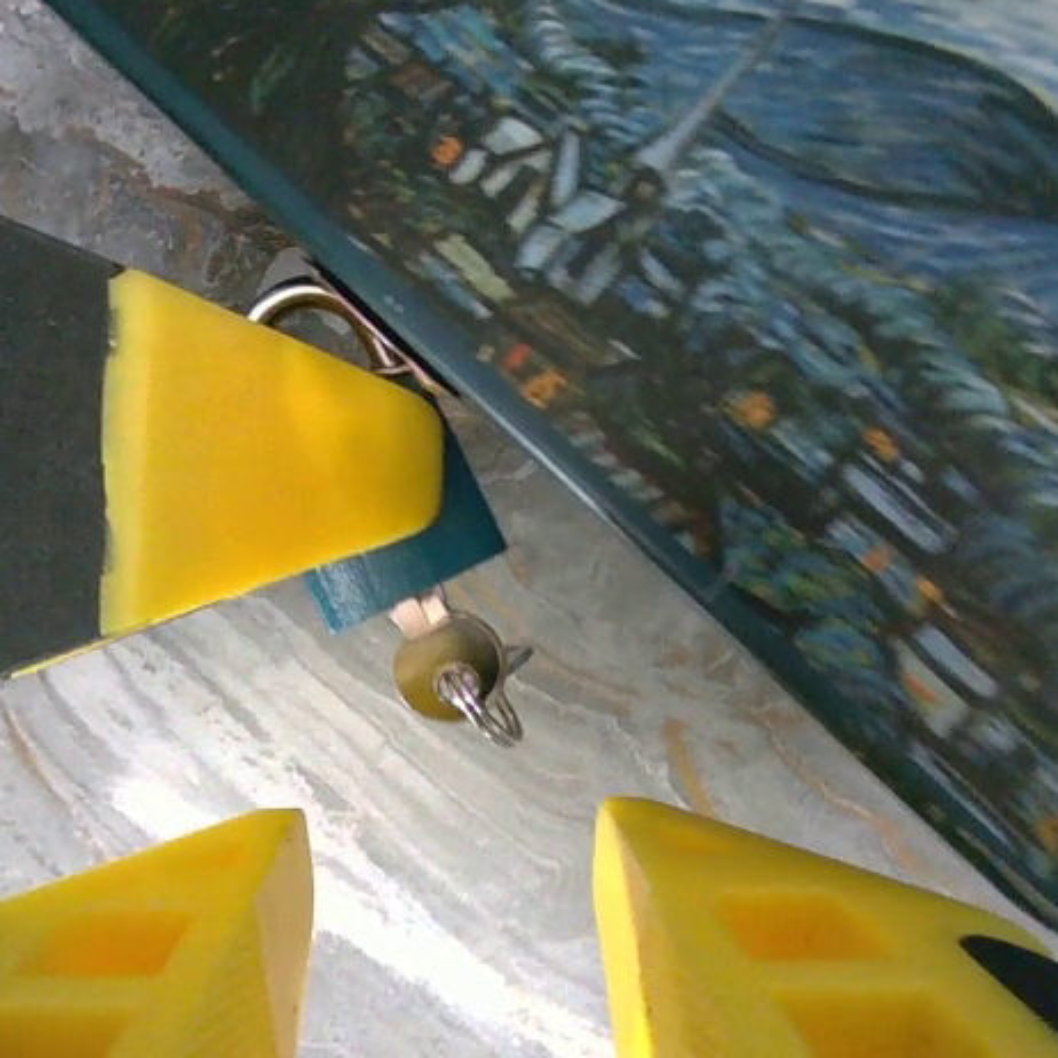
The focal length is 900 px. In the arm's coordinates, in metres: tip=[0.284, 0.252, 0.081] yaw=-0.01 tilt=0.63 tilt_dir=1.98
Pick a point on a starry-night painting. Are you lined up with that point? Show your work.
Starry-night painting: pixel (807, 303)
Going straight down, the gripper lands at: (556, 756)
Offset right in the image ≈ 0.036 m
Offset up in the image ≈ 0.049 m
Image right, in the arm's axes = (cos(yaw), sin(yaw)) = (cos(-0.01), sin(-0.01)) = (1.000, -0.010)
Image up, in the arm's axes = (-sin(yaw), cos(yaw)) = (0.010, 1.000)
Move = offset right * image right + offset up * image up = 0.036 * (1.000, -0.010) + 0.049 * (0.010, 1.000) = (0.036, 0.049) m
Goal = tip + move = (0.284, 0.252) + (0.036, 0.049) = (0.320, 0.301) m
Length of the move = sqrt(0.036^2 + 0.049^2) = 0.061 m
Lined up (within 0.02 m)? 0.061 >= 0.02, so no
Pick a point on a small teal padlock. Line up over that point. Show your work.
Small teal padlock: pixel (392, 585)
Going straight down, the gripper lands at: (556, 756)
Offset right in the image ≈ -0.009 m
Offset up in the image ≈ 0.028 m
Image right, in the arm's axes = (cos(yaw), sin(yaw)) = (cos(-0.01), sin(-0.01)) = (1.000, -0.010)
Image up, in the arm's axes = (-sin(yaw), cos(yaw)) = (0.010, 1.000)
Move = offset right * image right + offset up * image up = -0.009 * (1.000, -0.010) + 0.028 * (0.010, 1.000) = (-0.009, 0.028) m
Goal = tip + move = (0.284, 0.252) + (-0.009, 0.028) = (0.275, 0.280) m
Length of the move = sqrt((-0.009)^2 + 0.028^2) = 0.029 m
Lined up already (within 0.02 m)? 0.029 >= 0.02, so no
